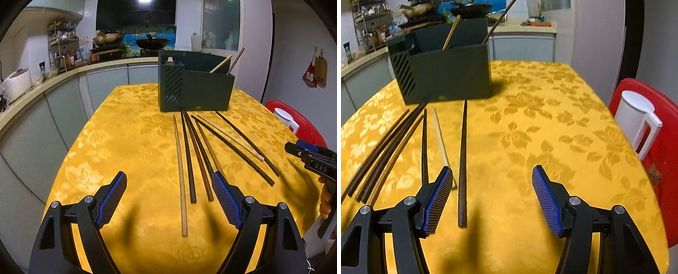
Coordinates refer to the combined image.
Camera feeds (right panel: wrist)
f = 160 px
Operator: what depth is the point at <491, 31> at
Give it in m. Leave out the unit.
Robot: 0.266
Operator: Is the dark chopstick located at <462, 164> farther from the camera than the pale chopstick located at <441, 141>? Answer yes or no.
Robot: no
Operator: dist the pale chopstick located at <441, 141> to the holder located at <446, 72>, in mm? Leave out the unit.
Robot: 141
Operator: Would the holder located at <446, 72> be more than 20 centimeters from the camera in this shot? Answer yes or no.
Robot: yes
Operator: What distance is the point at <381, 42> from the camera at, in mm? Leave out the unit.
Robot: 916
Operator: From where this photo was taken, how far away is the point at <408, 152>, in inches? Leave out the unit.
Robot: 8.3
